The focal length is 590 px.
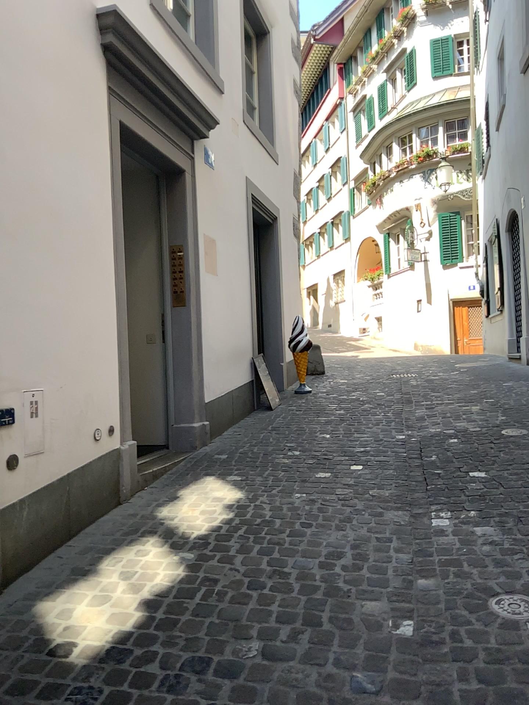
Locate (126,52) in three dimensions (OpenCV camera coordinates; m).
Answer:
(-0.88, -1.89, 3.72)

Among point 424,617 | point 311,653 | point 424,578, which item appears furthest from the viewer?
point 424,578

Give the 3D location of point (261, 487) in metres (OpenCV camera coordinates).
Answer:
(-0.02, 0.85, 3.66)

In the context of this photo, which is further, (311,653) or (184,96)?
(184,96)

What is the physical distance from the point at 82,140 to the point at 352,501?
2544 millimetres

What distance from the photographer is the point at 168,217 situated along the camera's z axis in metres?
4.94

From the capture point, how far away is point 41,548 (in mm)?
2775

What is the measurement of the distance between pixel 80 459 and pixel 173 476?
981 millimetres

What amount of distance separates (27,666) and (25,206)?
76.0 inches

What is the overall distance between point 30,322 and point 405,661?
2112mm

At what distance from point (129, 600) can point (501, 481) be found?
2.23 meters

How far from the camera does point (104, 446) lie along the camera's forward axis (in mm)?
3426

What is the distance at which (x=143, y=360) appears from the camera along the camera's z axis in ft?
16.3

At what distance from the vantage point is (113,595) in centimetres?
240

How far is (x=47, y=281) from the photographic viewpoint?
114 inches

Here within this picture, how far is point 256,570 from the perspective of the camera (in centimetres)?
256

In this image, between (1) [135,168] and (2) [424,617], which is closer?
(2) [424,617]

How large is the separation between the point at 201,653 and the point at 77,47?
3092 mm

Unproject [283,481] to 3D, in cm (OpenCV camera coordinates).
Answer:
(12, 84, 374)

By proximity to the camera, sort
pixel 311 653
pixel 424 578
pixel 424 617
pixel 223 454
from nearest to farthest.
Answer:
pixel 311 653, pixel 424 617, pixel 424 578, pixel 223 454

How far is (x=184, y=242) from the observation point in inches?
192

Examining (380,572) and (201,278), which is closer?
(380,572)

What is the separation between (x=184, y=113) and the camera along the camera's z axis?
4.64 meters
